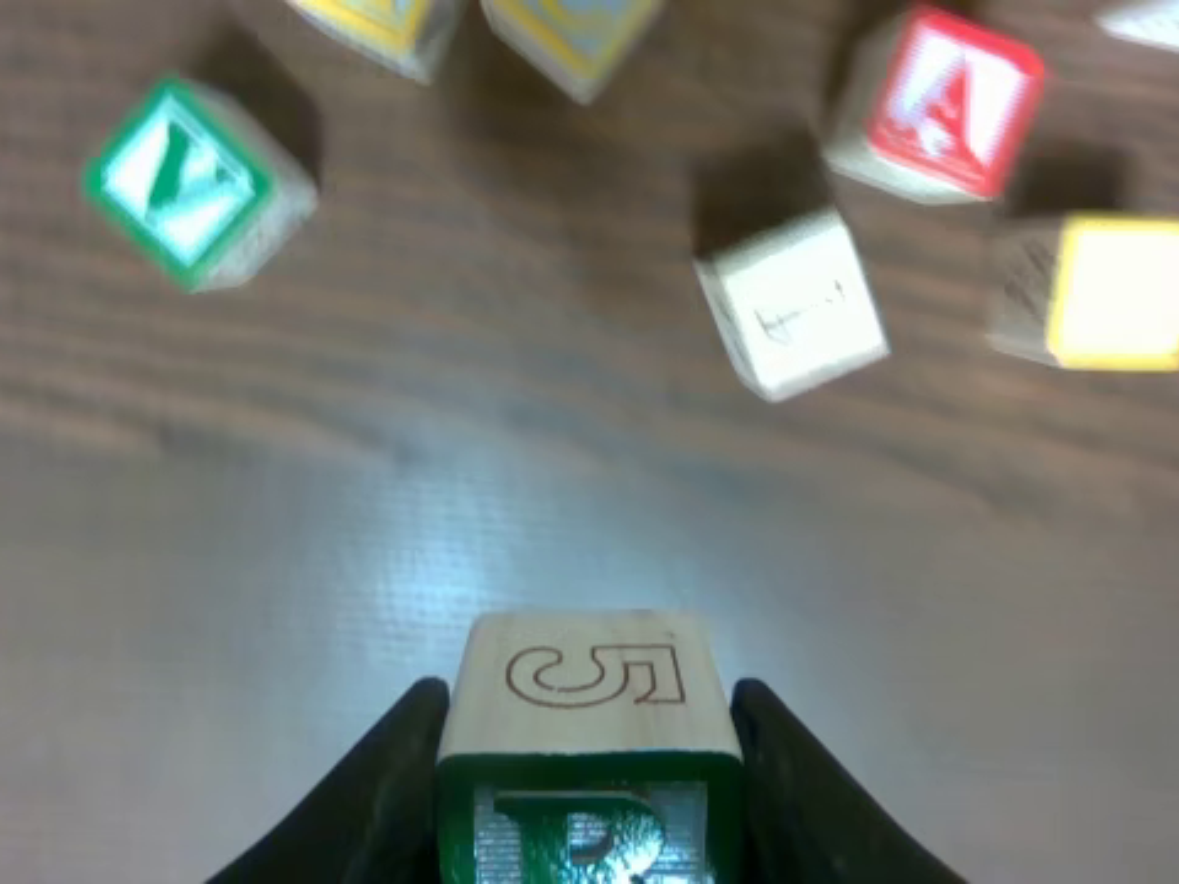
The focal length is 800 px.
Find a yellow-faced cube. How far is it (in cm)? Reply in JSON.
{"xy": [1099, 273], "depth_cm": 17.1}
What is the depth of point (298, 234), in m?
0.194
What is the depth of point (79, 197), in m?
0.191
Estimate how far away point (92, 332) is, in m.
0.199
